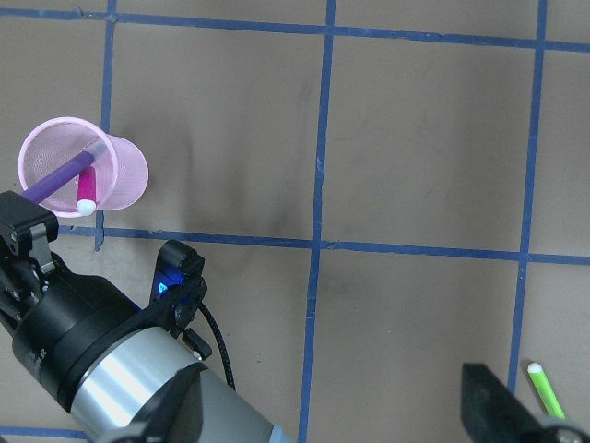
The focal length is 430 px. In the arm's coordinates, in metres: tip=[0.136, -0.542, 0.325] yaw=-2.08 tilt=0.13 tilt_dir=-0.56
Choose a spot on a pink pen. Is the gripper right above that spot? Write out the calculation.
Pink pen: at (87, 180)
Spot straight below the gripper: (307, 276)
Error right in the image ≈ -0.205 m
Error up in the image ≈ 0.105 m
Image right, in the arm's axes = (cos(yaw), sin(yaw)) = (cos(-2.08), sin(-2.08)) = (-0.487, -0.873)
Image up, in the arm's axes = (-sin(yaw), cos(yaw)) = (0.873, -0.487)
Move = error right × image right + error up × image up = -0.205 × (-0.487, -0.873) + 0.105 × (0.873, -0.487) = (0.192, 0.128) m
New position = tip + move = (0.136, -0.542) + (0.192, 0.128) = (0.328, -0.414) m
Distance to move = √(0.192² + 0.128²) = 0.231 m
Lined up (within 0.02 m)? 0.231 ≥ 0.02, so no
